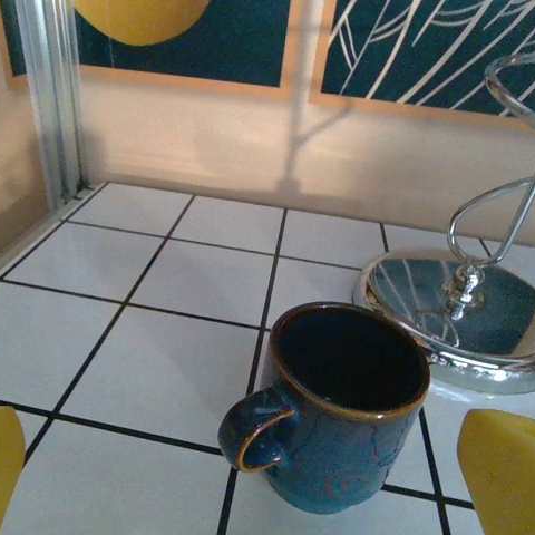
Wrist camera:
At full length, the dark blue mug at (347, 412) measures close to 9cm.
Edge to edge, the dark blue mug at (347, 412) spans 6cm.
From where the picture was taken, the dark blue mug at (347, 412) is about 15cm away.
